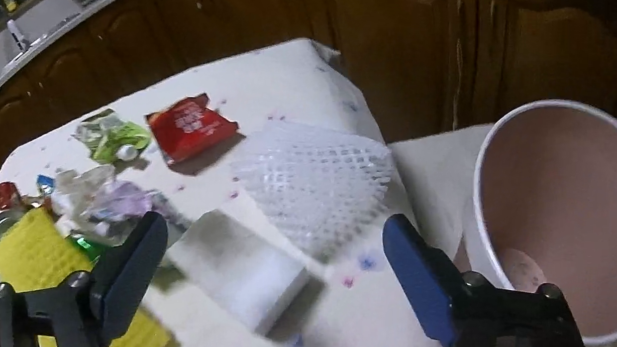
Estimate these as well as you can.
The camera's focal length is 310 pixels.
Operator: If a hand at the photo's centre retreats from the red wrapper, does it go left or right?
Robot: right
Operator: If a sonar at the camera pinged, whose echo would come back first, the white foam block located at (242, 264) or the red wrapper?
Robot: the white foam block
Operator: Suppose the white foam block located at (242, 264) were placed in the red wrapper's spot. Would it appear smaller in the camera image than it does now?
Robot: yes
